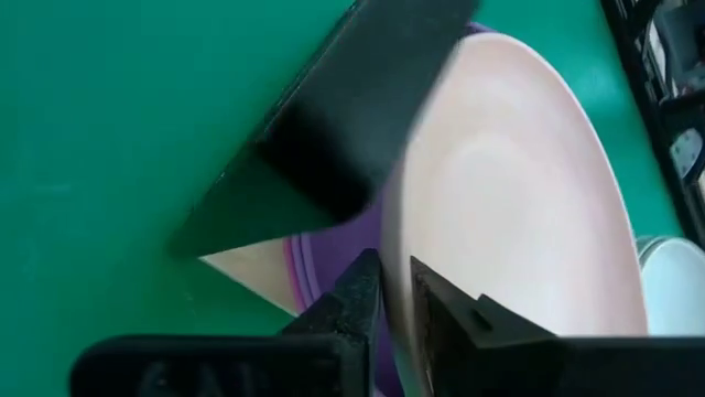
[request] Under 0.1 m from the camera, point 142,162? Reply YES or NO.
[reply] NO
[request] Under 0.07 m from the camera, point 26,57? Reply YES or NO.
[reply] NO
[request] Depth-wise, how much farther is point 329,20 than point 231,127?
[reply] roughly 0.047 m
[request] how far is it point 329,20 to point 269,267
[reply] roughly 0.170 m
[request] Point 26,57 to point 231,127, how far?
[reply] roughly 0.089 m
